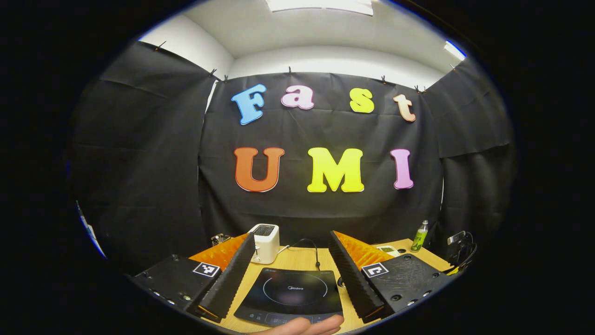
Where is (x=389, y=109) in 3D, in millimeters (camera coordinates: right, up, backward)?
(729, 538, -902)

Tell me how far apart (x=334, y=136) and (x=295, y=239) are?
2.546 ft

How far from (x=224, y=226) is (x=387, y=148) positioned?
1.245m

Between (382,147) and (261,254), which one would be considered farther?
(382,147)

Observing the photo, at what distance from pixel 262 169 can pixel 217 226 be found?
1.803 feet

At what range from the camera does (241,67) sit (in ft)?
4.823

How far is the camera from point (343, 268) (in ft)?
0.282

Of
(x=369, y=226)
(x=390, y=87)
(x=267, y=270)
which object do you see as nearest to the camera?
(x=267, y=270)

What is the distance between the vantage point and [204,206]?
0.836m

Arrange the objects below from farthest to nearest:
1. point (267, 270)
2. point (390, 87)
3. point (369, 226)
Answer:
point (390, 87), point (369, 226), point (267, 270)

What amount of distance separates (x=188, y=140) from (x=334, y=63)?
1.600 metres

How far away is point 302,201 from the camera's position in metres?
0.865

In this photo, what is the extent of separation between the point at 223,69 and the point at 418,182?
2.698m

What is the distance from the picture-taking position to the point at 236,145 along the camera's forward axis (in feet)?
3.032

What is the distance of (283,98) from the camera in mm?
965

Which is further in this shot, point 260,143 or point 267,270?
point 260,143

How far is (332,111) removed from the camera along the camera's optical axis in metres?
0.941

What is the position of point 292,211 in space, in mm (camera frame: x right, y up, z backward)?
(-23, -279, -856)

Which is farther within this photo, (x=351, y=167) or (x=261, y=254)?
(x=351, y=167)

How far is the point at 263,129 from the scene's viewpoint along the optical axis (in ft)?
3.091

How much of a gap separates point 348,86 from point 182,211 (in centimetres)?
155.6

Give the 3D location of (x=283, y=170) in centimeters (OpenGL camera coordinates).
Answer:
(-7.9, -0.5, -89.3)

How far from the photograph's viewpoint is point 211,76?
923mm
